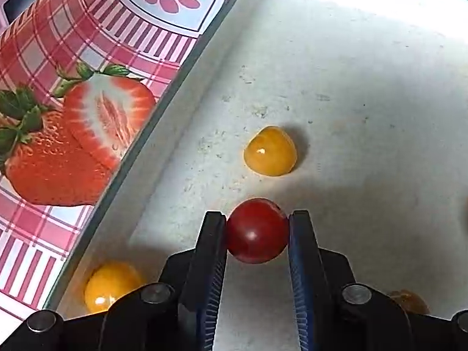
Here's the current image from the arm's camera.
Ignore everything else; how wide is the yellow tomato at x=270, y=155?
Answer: 2.0 centimetres
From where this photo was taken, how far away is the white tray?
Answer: 21.2 centimetres
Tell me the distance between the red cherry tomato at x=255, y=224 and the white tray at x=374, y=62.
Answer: 13.8 centimetres
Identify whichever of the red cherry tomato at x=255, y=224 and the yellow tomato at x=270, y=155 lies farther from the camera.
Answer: the yellow tomato
